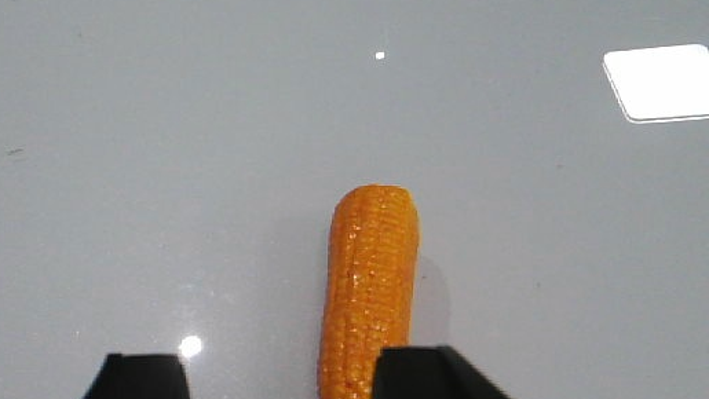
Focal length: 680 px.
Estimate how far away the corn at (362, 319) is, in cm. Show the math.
Actual size ≈ 3.8 cm
Endpoints: (324, 316), (409, 324)
Size in pixels = √((409 - 324)² + (324 - 316)²) = 85 px
Depth = focal length × actual size / size in pixels = 680 × 3.8 / 85 = 30.4 cm
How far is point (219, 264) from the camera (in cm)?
38.0
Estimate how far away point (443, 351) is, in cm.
10.4
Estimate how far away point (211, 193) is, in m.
0.42
